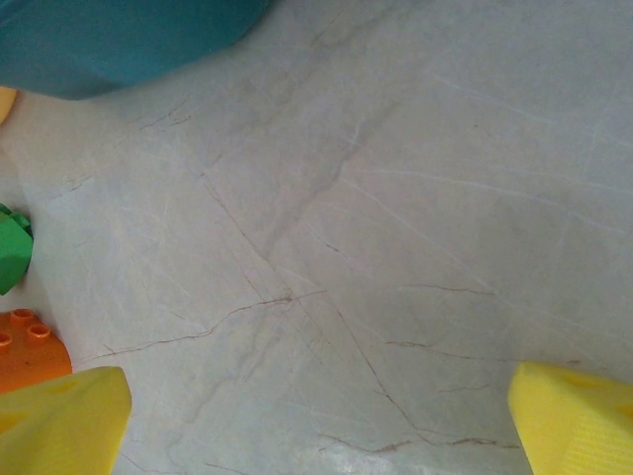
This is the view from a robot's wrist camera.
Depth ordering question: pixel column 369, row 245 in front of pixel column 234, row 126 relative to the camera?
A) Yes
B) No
A
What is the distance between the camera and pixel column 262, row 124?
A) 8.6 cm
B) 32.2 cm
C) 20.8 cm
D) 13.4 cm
D
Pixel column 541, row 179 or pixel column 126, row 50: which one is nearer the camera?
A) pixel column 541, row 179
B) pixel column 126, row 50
A
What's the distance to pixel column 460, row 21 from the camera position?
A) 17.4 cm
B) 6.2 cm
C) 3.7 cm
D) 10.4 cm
D
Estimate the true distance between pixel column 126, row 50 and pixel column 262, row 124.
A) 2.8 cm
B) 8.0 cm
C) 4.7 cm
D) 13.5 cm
C
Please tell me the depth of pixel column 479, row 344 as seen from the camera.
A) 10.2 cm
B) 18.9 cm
A
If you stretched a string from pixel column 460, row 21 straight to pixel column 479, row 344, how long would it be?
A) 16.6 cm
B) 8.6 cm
B
